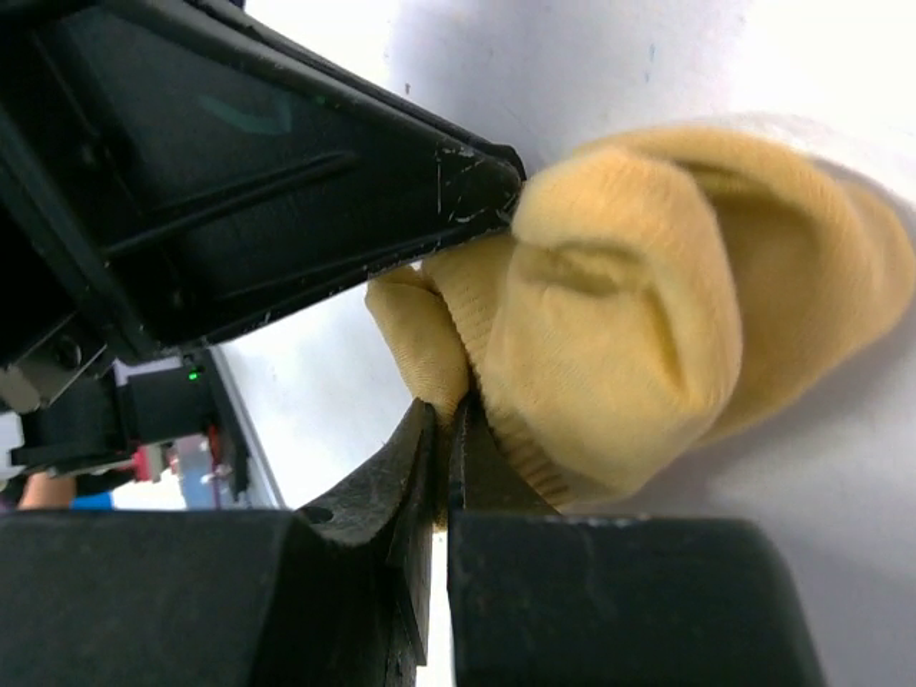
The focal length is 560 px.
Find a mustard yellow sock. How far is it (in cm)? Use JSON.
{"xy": [684, 275], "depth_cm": 7.4}
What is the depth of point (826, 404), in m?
0.08
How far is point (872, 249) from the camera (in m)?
0.07
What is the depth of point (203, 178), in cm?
10.5
